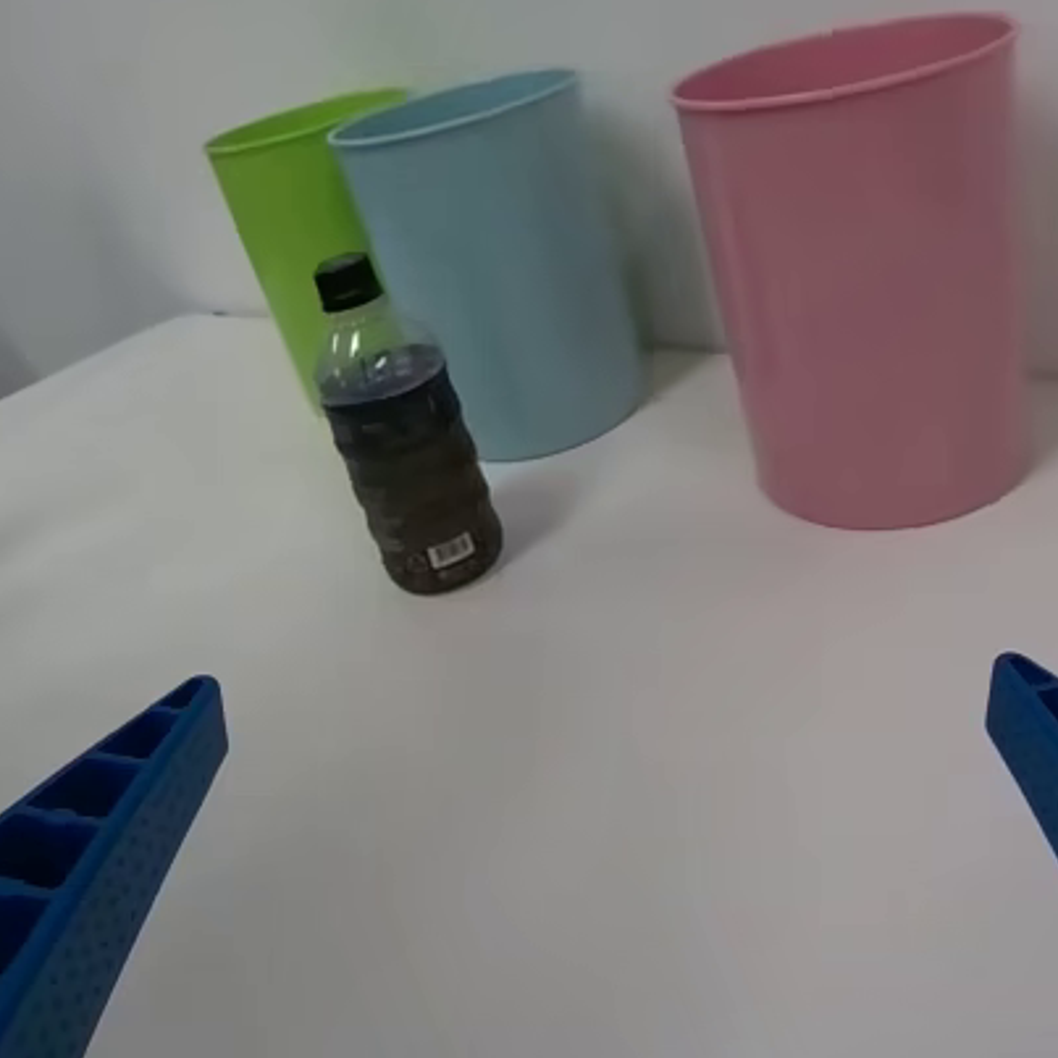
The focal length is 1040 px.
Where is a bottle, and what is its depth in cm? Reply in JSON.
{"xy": [408, 447], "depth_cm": 52.0}
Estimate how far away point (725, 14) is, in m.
0.628
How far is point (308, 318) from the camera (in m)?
0.760
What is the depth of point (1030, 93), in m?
0.541
